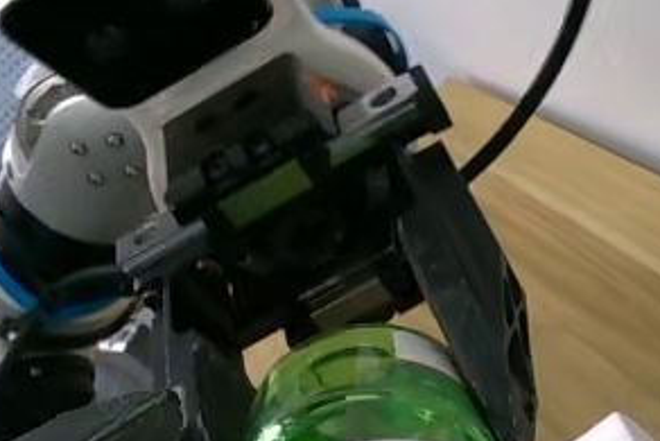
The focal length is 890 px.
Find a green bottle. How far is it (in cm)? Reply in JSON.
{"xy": [351, 365], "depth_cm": 14.5}
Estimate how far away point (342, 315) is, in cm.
20.2
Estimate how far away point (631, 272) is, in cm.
51.2
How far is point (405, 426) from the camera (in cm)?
13.1
